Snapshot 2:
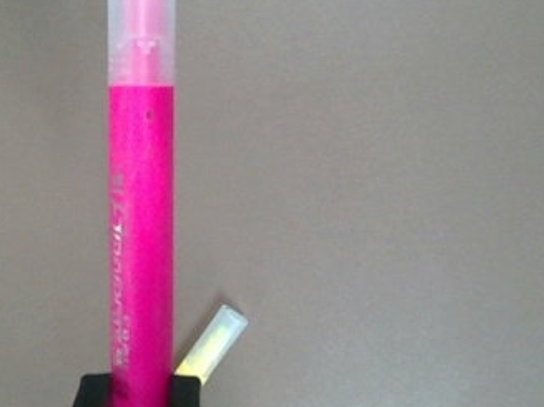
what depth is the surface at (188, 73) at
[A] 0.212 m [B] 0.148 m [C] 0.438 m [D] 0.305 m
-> D
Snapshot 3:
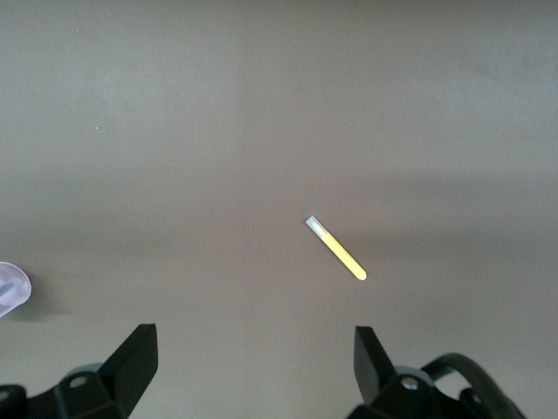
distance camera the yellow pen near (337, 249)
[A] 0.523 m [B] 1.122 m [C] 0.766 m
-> A
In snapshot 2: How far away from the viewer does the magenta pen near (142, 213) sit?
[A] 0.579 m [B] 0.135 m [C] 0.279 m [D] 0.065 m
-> B
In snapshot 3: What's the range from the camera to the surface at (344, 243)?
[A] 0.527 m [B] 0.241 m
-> A
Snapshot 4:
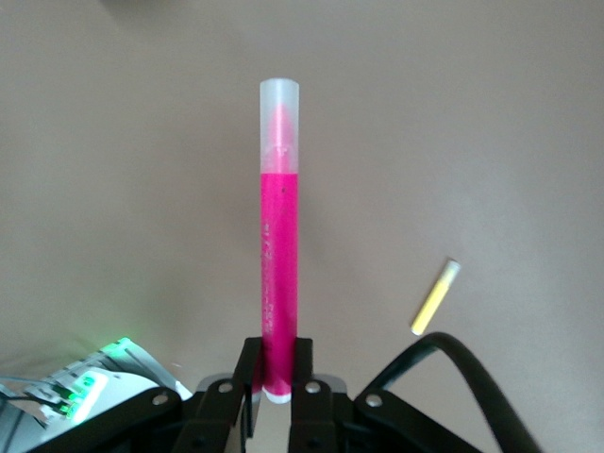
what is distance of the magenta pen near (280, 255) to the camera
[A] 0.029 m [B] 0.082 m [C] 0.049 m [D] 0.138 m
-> D
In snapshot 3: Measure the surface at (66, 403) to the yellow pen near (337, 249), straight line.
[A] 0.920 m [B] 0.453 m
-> B
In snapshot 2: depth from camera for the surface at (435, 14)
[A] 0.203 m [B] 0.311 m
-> B
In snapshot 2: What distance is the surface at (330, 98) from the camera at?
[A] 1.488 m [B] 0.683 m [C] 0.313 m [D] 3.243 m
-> C
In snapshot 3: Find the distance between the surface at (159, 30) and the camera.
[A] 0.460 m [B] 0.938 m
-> A
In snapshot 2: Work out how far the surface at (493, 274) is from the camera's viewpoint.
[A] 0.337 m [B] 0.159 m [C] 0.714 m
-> A
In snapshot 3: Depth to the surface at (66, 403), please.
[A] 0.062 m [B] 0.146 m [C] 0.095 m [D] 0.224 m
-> C
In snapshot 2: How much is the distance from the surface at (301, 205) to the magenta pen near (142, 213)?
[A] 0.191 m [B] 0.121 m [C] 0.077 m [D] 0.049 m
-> A
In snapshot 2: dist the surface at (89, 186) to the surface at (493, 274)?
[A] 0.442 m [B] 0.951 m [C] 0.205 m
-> C
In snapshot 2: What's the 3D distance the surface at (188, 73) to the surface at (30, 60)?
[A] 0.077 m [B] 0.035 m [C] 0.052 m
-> A
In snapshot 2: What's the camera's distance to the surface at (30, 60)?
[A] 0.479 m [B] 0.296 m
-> B
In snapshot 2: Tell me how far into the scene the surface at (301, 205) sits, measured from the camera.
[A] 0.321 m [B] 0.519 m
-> A
